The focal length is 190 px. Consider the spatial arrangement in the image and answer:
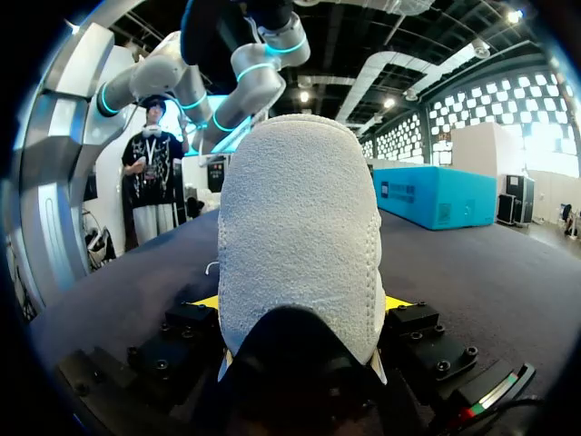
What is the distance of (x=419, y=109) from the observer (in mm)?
4989

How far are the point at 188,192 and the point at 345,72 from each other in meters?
5.28

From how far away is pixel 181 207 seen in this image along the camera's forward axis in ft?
8.08

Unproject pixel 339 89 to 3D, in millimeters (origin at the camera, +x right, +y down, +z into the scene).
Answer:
(1239, -4607, 5336)

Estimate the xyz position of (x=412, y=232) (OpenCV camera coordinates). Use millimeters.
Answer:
(226, 20, 349)

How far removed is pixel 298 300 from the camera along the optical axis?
6.3 centimetres

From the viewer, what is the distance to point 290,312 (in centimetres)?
6.1

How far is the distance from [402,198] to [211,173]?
441.2cm

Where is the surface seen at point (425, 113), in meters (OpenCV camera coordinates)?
(4.255, -3.804, 4.843)

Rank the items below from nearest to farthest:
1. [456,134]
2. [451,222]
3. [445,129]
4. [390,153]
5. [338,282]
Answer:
[338,282] < [451,222] < [456,134] < [445,129] < [390,153]

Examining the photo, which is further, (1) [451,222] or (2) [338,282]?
(1) [451,222]

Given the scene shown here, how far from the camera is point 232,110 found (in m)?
0.40

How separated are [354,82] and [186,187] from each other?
17.577 feet

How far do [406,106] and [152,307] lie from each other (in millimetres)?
7684

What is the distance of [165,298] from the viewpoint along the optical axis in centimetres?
15.1

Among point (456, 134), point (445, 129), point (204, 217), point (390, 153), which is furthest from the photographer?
point (390, 153)

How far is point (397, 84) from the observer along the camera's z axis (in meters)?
4.52

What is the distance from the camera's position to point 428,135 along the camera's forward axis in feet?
16.46

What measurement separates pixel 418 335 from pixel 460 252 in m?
0.27

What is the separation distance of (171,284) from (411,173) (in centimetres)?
53.2

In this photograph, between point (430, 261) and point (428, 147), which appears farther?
point (428, 147)

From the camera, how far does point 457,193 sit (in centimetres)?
33.5

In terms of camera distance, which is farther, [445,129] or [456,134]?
[445,129]
